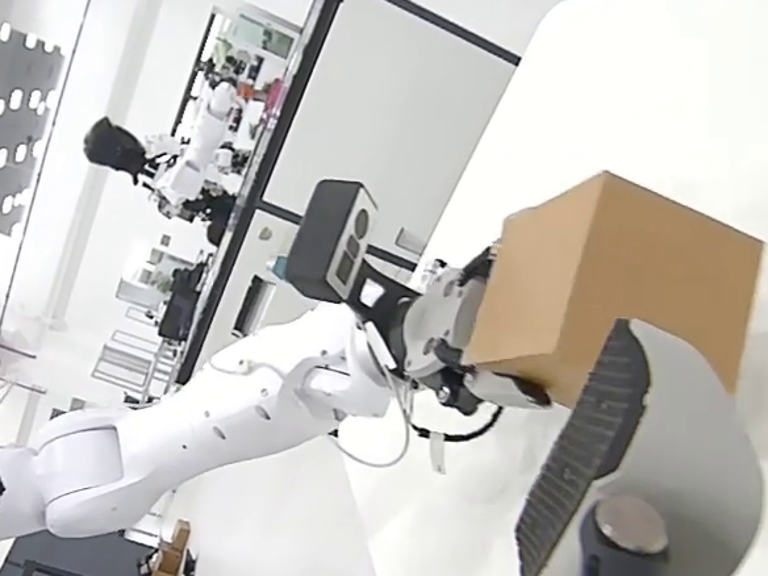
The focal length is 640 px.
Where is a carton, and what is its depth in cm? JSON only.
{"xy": [617, 283], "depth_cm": 24.3}
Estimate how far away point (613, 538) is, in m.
0.08
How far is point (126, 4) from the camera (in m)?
5.83
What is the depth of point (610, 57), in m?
0.55
